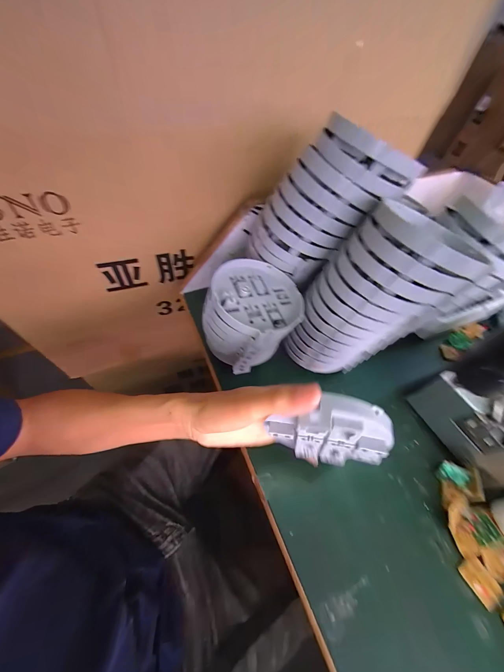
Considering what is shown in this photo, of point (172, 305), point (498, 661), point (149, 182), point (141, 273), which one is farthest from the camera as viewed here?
point (172, 305)

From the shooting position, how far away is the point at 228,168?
404mm

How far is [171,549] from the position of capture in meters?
0.385

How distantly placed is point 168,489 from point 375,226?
500 millimetres

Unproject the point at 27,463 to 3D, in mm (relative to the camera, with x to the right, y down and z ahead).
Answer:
(-789, 448, 876)

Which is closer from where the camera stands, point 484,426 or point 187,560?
point 484,426

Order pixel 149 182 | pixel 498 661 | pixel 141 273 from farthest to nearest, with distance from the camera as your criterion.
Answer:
pixel 141 273, pixel 149 182, pixel 498 661

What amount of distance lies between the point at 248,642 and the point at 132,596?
179mm

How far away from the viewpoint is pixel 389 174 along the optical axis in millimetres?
238

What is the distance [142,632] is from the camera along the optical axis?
0.299 metres

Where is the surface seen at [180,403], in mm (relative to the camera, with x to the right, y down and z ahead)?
(-67, 62, 232)

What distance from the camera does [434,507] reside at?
280mm

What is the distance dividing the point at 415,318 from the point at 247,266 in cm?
18.7

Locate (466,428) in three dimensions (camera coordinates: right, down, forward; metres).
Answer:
(0.236, 0.102, 0.274)

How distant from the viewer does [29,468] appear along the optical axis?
86.8cm

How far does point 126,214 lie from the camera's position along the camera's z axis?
44.3cm

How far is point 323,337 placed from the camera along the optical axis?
0.938 ft

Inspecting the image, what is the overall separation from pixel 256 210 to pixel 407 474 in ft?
1.279

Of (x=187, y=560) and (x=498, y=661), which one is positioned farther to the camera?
(x=187, y=560)

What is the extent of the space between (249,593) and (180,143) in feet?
2.049

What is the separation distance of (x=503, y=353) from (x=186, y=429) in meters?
0.248

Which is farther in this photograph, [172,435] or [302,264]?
[302,264]

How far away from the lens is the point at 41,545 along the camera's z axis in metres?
0.268
